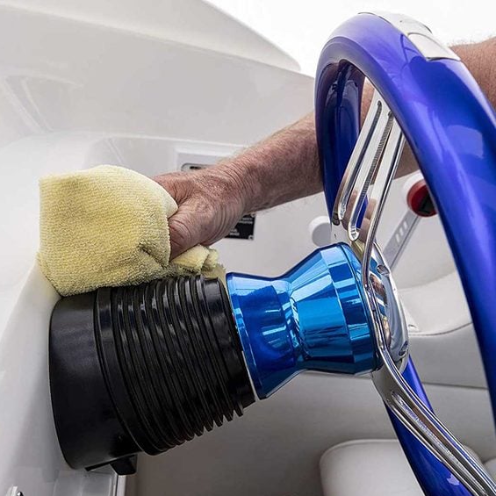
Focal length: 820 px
> Depth of pixel (463, 472) from the viewer?
A: 54.4 centimetres B: 92.3 centimetres C: 32.1 centimetres D: 18.9 centimetres
A: 54.4 centimetres
> Depth of the ribbed rubber boot at pixel (144, 369) from the viewer?
A: 61.1 centimetres B: 27.3 centimetres C: 91.5 centimetres D: 40.9 centimetres
A: 61.1 centimetres
> Depth of pixel (20, 288) from the viewer?
A: 136.0 centimetres B: 92.1 centimetres C: 62.3 centimetres
C: 62.3 centimetres
> Depth of the terry cloth towel at pixel (110, 231) from the viewer?
A: 62.7 centimetres B: 280.1 centimetres C: 103.3 centimetres D: 170.1 centimetres
A: 62.7 centimetres
> Depth of pixel (451, 197) from the viewer?
A: 20.5 centimetres B: 44.8 centimetres C: 9.4 centimetres
B: 44.8 centimetres
